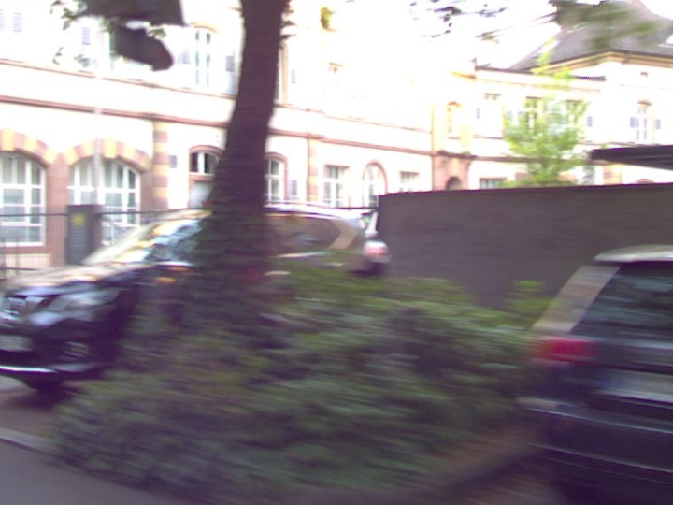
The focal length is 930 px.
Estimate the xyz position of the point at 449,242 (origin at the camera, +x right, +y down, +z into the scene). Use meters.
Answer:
(1.46, -0.13, 12.22)

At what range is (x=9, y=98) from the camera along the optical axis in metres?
22.3

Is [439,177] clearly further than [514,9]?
Yes

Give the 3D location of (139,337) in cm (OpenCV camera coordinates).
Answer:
(-157, 66, 741)

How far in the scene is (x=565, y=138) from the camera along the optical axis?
122 ft

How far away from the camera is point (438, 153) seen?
38.0m

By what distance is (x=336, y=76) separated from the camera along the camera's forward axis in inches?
1341

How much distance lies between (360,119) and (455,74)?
621cm

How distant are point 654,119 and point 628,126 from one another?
1.79 m

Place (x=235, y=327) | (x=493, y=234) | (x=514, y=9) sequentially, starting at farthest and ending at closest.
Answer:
(x=493, y=234), (x=514, y=9), (x=235, y=327)

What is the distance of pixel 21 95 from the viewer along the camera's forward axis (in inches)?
889

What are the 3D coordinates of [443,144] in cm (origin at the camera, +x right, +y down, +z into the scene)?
(435, -429, 3823)

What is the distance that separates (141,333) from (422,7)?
253 inches

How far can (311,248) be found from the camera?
5736 millimetres

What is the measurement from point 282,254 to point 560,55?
43441 millimetres

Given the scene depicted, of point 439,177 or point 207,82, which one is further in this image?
point 439,177

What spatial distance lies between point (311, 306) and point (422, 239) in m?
6.27

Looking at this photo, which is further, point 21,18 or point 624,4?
point 21,18

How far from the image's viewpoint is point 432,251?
1237cm

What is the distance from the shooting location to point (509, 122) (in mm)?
38519

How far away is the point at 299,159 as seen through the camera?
31.1 metres

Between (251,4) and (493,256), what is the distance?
6067mm

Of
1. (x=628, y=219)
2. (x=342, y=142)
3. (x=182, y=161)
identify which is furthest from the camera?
(x=342, y=142)
